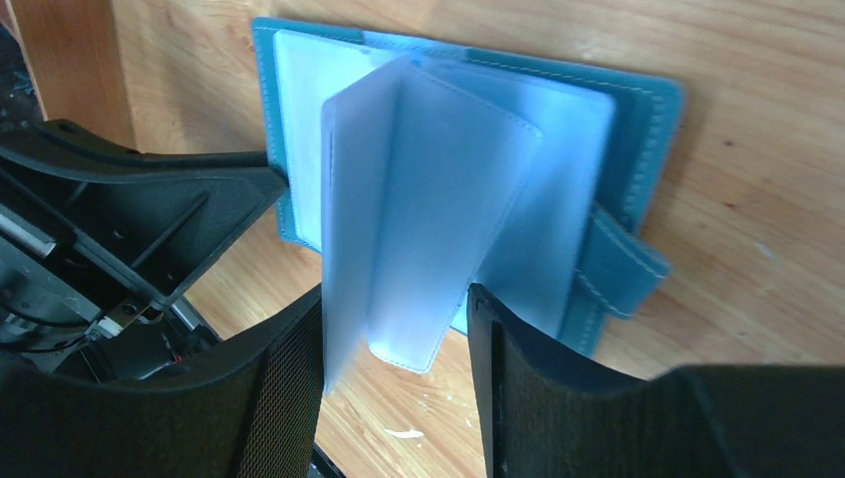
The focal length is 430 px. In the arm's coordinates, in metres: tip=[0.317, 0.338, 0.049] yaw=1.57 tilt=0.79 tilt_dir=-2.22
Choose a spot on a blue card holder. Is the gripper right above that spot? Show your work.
Blue card holder: at (620, 271)
Spot straight below the gripper: (401, 293)
Offset right in the picture: about 0.063 m
Offset up in the picture: about 0.023 m
Picture right, in the arm's axes = (cos(yaw), sin(yaw)) = (cos(1.57), sin(1.57)) = (0.001, 1.000)
Picture up, in the arm's axes = (-sin(yaw), cos(yaw)) = (-1.000, 0.001)
Move = offset right * picture right + offset up * picture up = 0.063 * (0.001, 1.000) + 0.023 * (-1.000, 0.001) = (-0.023, 0.063) m
New position = tip + move = (0.317, 0.338) + (-0.023, 0.063) = (0.294, 0.401) m
Length of the move = sqrt((-0.023)^2 + 0.063^2) = 0.067 m
Lined up (within 0.02 m)? 0.067 >= 0.02, so no
